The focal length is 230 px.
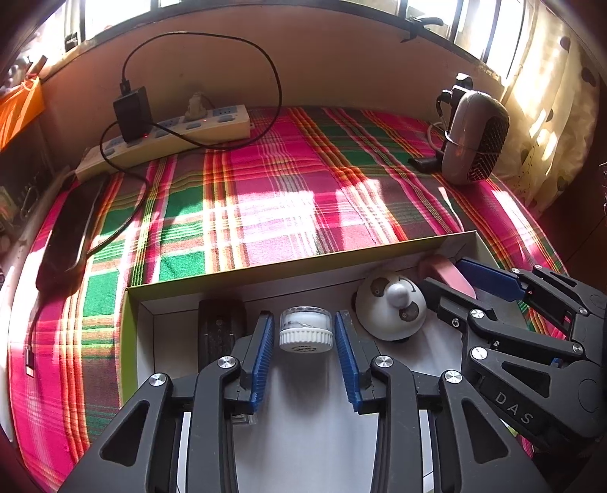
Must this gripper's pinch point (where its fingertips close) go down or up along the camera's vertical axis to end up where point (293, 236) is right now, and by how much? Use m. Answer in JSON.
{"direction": "up", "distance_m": 0.050}

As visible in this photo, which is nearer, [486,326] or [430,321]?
[486,326]

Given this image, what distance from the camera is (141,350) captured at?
0.096m

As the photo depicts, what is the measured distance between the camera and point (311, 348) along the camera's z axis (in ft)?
0.359

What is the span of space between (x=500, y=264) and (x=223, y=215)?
0.274 metres

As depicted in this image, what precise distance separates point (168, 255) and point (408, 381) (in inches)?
6.52

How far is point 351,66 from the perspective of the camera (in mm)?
302

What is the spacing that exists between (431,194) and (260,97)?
1.011 ft

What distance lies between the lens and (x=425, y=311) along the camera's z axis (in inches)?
4.90

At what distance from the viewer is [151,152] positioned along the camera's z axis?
0.221m

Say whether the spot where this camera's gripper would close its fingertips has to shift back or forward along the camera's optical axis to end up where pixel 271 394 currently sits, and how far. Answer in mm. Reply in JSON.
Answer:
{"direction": "back", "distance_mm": 22}

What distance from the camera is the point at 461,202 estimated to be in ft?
0.762

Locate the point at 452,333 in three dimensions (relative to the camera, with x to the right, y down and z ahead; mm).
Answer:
(106, 53, 135)

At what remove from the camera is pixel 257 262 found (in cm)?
15.6

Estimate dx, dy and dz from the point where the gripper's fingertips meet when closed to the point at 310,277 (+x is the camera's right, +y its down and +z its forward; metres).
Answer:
(0.004, -0.024, 0.000)

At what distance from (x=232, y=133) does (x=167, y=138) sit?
82mm

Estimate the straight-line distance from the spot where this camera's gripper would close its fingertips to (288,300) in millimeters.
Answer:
15

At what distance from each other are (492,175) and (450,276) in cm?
36.4

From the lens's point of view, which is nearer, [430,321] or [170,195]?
[430,321]

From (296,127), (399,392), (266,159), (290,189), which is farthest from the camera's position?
(296,127)

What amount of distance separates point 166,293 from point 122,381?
55 millimetres

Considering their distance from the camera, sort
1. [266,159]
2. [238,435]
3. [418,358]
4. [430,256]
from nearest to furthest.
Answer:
[238,435] < [418,358] < [430,256] < [266,159]

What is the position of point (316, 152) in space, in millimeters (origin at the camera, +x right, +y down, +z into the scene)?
(15, -121, 251)

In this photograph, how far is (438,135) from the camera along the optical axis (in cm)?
35.8

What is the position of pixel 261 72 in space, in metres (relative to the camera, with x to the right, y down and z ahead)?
(-0.068, -0.298, 0.284)

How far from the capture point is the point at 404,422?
0.159 ft

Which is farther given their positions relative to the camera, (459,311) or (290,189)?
(290,189)
